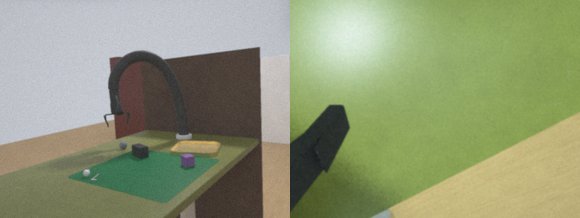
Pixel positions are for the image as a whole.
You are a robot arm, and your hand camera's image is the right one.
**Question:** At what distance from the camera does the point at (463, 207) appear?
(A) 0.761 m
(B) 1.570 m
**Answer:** B

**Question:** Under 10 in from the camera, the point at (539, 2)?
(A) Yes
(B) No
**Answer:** A

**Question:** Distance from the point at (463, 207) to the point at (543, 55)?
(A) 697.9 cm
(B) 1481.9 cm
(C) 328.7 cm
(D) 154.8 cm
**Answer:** D

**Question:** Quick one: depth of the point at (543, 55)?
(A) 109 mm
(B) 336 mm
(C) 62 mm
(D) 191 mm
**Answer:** D

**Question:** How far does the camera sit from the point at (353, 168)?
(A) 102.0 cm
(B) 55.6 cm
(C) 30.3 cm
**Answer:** C

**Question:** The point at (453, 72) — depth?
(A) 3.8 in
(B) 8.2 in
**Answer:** B

